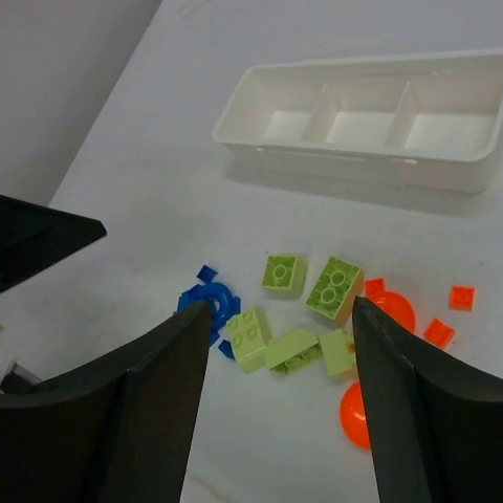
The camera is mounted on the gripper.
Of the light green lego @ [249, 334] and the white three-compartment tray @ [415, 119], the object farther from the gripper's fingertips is the white three-compartment tray.
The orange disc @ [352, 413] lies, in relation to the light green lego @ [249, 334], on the right side of it in the image.
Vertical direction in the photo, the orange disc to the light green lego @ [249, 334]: up.
